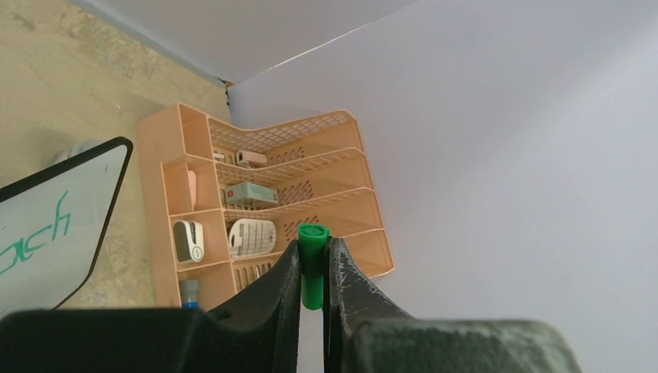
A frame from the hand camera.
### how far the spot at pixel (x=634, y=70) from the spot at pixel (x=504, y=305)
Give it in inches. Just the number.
18.0

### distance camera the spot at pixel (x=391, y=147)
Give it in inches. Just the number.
28.6

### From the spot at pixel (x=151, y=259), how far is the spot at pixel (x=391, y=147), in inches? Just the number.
18.9

